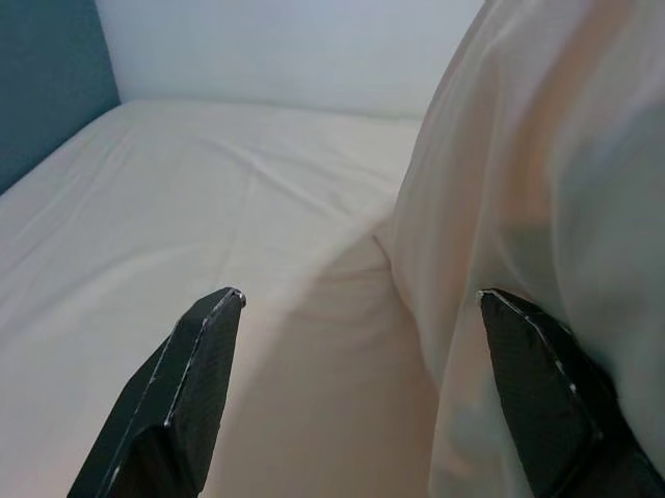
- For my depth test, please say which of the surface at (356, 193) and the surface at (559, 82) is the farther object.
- The surface at (356, 193)
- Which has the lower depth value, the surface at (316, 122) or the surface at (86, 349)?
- The surface at (86, 349)
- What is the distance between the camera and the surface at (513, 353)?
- 90 mm
